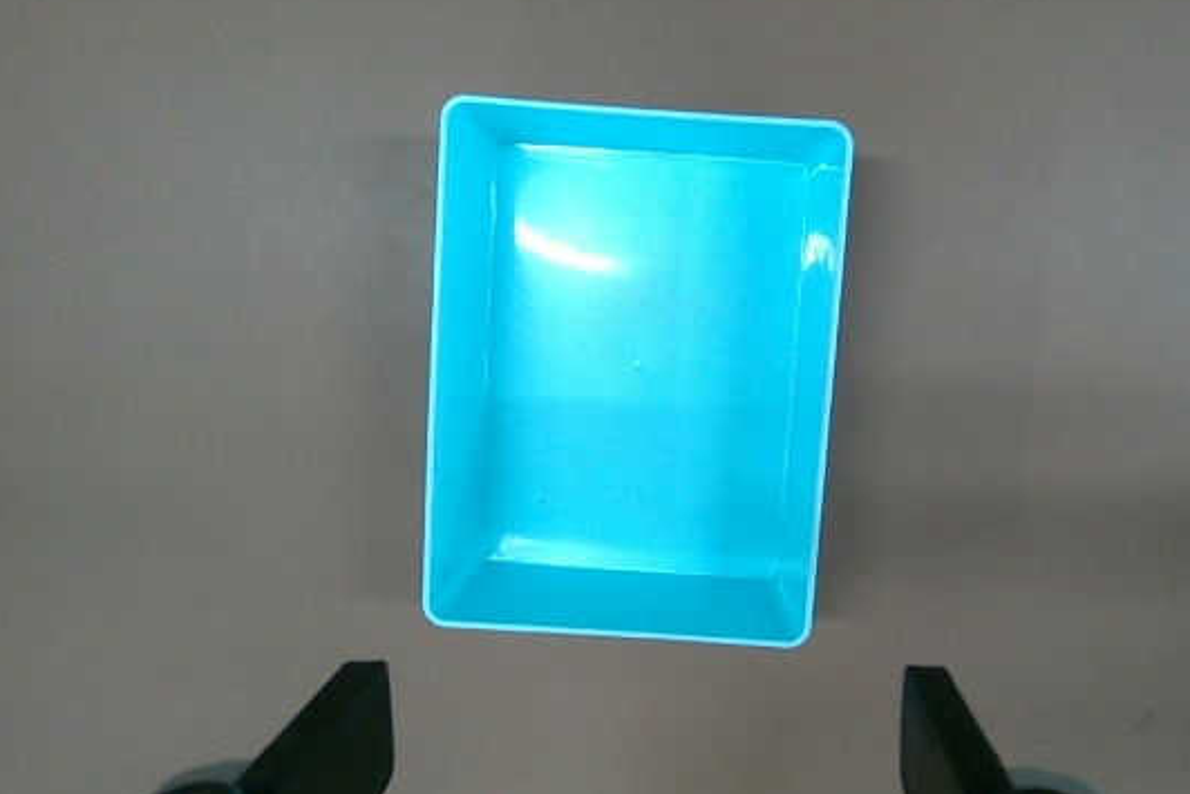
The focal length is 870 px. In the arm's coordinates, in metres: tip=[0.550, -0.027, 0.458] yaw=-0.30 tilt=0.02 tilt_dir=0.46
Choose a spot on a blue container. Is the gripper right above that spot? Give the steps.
Blue container: pixel (459, 379)
Going straight down, the gripper lands at: (676, 428)
Offset right in the image ≈ -0.138 m
Offset up in the image ≈ 0.043 m
Image right, in the arm's axes = (cos(yaw), sin(yaw)) = (cos(-0.30), sin(-0.30)) = (0.955, -0.296)
Image up, in the arm's axes = (-sin(yaw), cos(yaw)) = (0.296, 0.955)
Move = offset right * image right + offset up * image up = -0.138 * (0.955, -0.296) + 0.043 * (0.296, 0.955) = (-0.119, 0.082) m
Goal = tip + move = (0.550, -0.027) + (-0.119, 0.082) = (0.431, 0.055) m
Distance to move = sqrt((-0.119)^2 + 0.082^2) = 0.145 m
Lined up (within 0.02 m)? 0.145 >= 0.02, so no
